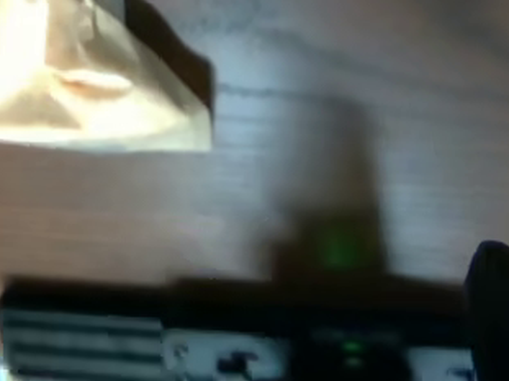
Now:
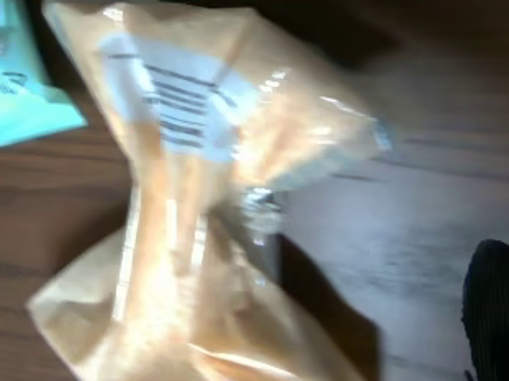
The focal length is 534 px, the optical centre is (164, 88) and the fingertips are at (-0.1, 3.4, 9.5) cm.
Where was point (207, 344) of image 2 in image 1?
[59, 65]
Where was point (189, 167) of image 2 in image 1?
out of view
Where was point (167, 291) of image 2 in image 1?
[20, 17]
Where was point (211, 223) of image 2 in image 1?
out of view
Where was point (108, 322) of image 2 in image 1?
out of view
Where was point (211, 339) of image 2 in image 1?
[63, 62]
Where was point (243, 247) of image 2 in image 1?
out of view
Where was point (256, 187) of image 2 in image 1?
out of view
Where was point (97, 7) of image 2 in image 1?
out of view
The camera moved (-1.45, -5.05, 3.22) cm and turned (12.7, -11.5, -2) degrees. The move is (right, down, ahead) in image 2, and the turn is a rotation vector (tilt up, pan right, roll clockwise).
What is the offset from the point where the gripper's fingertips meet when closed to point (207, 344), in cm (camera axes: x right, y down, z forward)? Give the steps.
Match in image 1: (59, 65)
Lens distortion: small
With the camera's turn undone = (59, 65) rotated by (-12.7, 11.5, 2) degrees = (166, 182)
Disparity in y = 182 − 344 = -162 px
Pixels from centre = 182 − 88 = 94 px
Depth = (focal length × move down − pixels from centre × move ahead) / disparity = (534 × (-5.05) − 94 × 3.22) / (-162) = (-2696.7 − 302.68) / (-162) = -2999.38 / (-162) = 18.5 cm
Right of the camera = (x − centre x) × depth / focal length = (207 − 164) × 18.5 / 534 = 1.5 cm
Down from the camera = (y − centre y) × depth / focal length = (344 − 88) × 18.5 / 534 = 8.9 cm
Offset = (right, down, depth) − fingertips = (1.5, 8.9, 18.5) − (-0.1, 3.4, 9.5) = (1.6, 5.5, 9.0) cm
Between the fingers? no
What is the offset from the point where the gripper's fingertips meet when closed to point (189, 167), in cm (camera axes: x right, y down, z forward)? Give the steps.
Match in image 1: out of view, so can't triangulate
Estimated depth ≈ 17.7 cm
Right of the camera = (x − centre x) × depth / focal length = (189 − 164) × 17.7 / 534 = 0.8 cm
Down from the camera = (y − centre y) × depth / focal length = (167 − 88) × 17.7 / 534 = 2.6 cm
Offset = (right, down, depth) − fingertips = (0.8, 2.6, 17.7) − (-0.1, 3.4, 9.5) = (0.9, -0.8, 8.2) cm
Between the fingers? no
